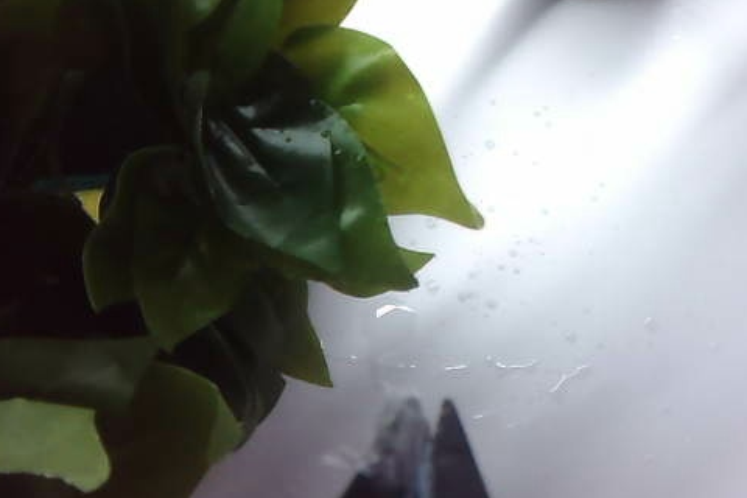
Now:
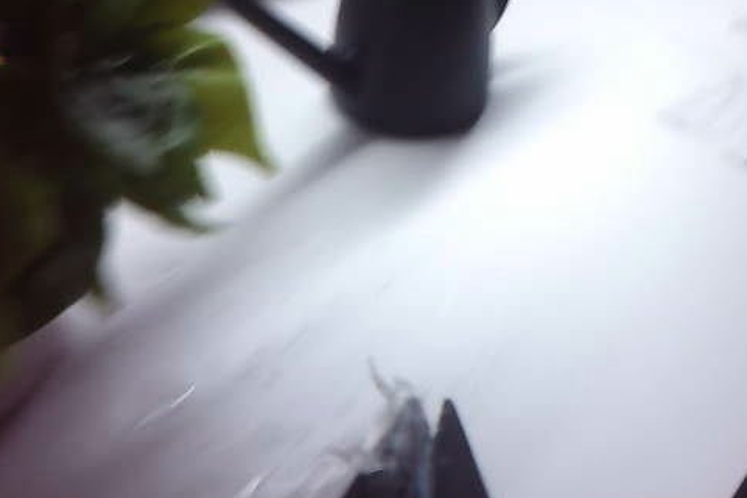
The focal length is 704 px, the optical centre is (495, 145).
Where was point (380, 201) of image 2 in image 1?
[577, 84]
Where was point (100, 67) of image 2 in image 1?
[245, 121]
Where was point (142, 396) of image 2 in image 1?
[363, 332]
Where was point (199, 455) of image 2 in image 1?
[427, 397]
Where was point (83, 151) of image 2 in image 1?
[247, 249]
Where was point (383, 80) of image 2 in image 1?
out of view
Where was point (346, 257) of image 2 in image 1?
[546, 160]
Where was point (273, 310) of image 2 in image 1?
hidden
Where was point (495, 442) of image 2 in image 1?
[737, 390]
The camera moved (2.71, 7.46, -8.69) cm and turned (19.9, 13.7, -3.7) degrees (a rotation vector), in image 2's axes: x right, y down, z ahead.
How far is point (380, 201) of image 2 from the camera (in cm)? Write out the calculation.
In image 1: (577, 84)
Lens distortion: small
With the camera's turn undone = (577, 84) rotated by (-19.9, -13.7, 3.7) degrees = (402, 334)
Shift in y = 334 − 201 = 133 px
Pixels from centre = 334 − 145 = 189 px
Depth = (focal length × move down − pixels from centre × move ahead) / shift = (704 × 7.46 − 189 × (-8.69)) / 133 = (5251.84 − (-1642.41)) / 133 = 6894.25 / 133 = 51.8 cm
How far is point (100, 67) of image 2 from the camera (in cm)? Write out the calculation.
In image 1: (245, 121)
Lens distortion: small
With the camera's turn undone = (245, 121) rotated by (-19.9, -13.7, 3.7) degrees = (7, 362)
Shift in y = 362 − 67 = 295 px
Pixels from centre = 362 − 145 = 217 px
Depth = (focal length × move down − pixels from centre × move ahead) / shift = (704 × 7.46 − 217 × (-8.69)) / 295 = (5251.84 − (-1885.73)) / 295 = 7137.57 / 295 = 24.2 cm
